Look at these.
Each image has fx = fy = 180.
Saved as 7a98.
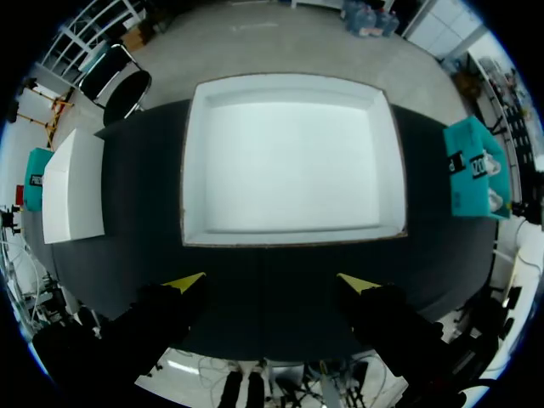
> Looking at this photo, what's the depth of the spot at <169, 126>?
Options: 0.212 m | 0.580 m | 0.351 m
0.351 m
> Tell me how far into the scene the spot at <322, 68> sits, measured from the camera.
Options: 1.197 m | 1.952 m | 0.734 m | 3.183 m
0.734 m
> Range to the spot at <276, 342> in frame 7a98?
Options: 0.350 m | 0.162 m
0.350 m
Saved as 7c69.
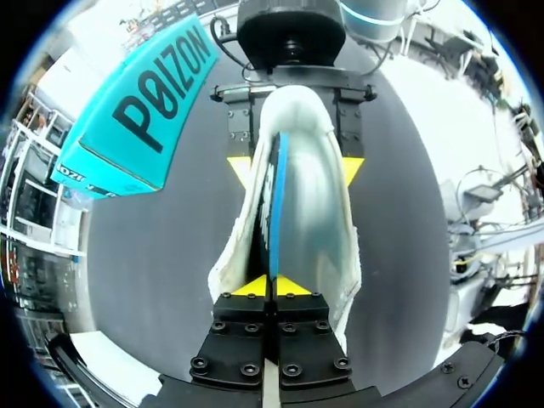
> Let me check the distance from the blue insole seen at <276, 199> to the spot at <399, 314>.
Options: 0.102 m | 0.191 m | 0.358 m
0.191 m
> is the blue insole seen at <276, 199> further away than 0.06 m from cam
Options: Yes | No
Yes
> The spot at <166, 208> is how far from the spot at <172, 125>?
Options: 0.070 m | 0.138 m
0.138 m
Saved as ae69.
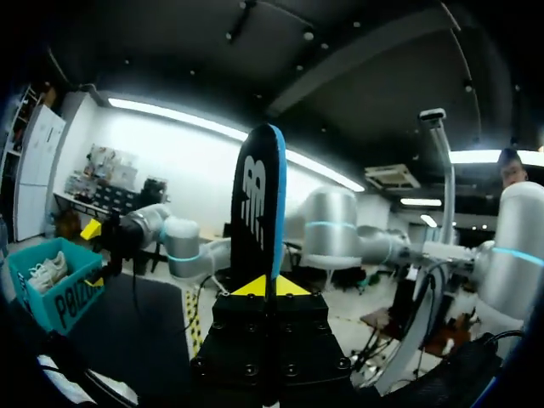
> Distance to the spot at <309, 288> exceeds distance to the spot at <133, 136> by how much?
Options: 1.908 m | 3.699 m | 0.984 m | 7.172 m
0.984 m
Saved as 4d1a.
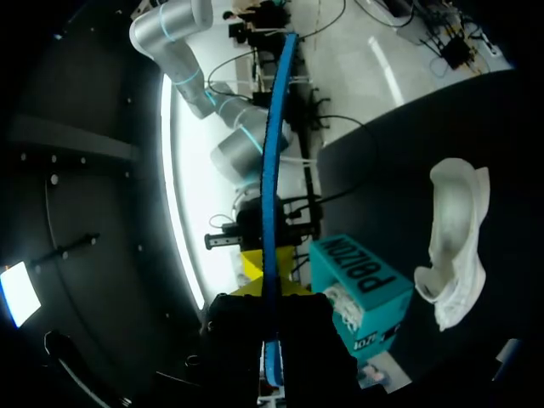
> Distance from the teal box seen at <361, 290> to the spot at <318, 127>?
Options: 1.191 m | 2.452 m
2.452 m
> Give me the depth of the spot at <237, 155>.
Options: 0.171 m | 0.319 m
0.319 m
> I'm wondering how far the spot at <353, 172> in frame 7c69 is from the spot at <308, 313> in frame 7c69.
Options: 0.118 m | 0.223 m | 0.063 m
0.118 m
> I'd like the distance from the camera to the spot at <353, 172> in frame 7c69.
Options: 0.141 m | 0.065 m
0.141 m
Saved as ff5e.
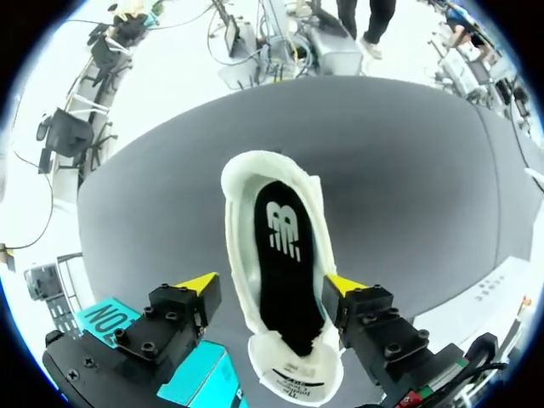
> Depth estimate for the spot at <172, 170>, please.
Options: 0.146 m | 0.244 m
0.244 m
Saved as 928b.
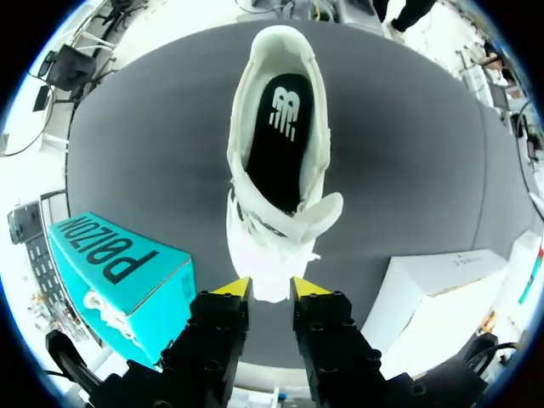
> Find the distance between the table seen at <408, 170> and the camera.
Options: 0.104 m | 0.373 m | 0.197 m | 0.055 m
0.197 m
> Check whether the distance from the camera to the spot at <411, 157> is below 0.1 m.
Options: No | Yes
No
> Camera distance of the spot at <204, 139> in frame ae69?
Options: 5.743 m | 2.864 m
2.864 m
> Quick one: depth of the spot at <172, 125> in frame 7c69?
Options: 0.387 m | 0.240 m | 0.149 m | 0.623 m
0.240 m
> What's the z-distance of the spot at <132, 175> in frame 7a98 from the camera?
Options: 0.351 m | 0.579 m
0.351 m
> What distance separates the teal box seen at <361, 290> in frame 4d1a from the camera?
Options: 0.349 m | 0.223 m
0.349 m
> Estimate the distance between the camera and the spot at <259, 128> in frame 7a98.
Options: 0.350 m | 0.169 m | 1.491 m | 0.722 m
0.350 m
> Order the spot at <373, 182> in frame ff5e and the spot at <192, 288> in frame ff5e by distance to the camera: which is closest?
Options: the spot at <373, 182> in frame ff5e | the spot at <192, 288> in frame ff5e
the spot at <192, 288> in frame ff5e
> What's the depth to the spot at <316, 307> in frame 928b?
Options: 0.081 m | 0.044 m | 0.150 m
0.081 m
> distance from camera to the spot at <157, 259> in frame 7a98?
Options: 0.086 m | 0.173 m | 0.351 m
0.351 m
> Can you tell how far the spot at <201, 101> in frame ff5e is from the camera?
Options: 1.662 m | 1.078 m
1.078 m
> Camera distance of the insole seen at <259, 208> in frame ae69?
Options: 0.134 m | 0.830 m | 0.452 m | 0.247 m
0.134 m
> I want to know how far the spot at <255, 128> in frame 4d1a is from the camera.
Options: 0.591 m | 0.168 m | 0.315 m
0.315 m
